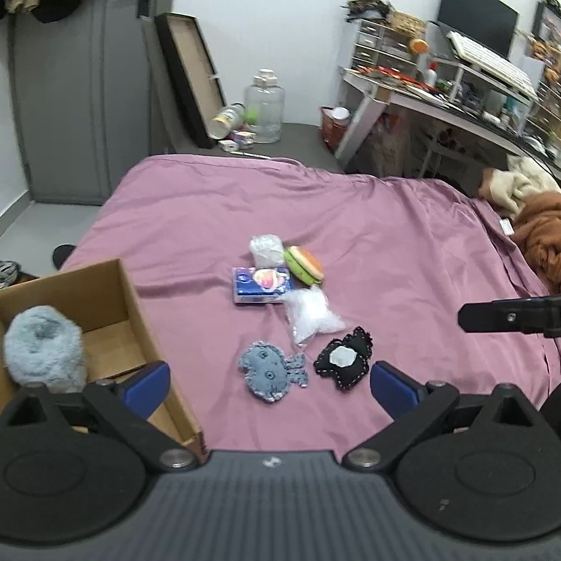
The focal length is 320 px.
**Sorting items by how far they are from the camera, closest first, does the blue tissue pack come after the fluffy grey-blue plush at (42, 348)?
A) yes
B) no**
A)

**Advising a photographer using on-camera flash on two matching objects: which risks being underexposed, the fluffy grey-blue plush at (42, 348) or the blue tissue pack?
A) the fluffy grey-blue plush
B) the blue tissue pack**
B)

**Which way would a fan aimed from the fluffy grey-blue plush at (42, 348) at the blue felt fish push the air, right or left as seen by the camera?
A) right
B) left**
A)

**If the gripper drifted off the fluffy grey-blue plush at (42, 348) and ended up over the burger plush at (304, 266), which way did it drift, left or right?
A) right
B) left**
A)

**Treating the image as a 2D array with row 0 at the bottom, is the blue tissue pack in a higher-numbered row than the blue felt fish?
A) yes
B) no**
A)

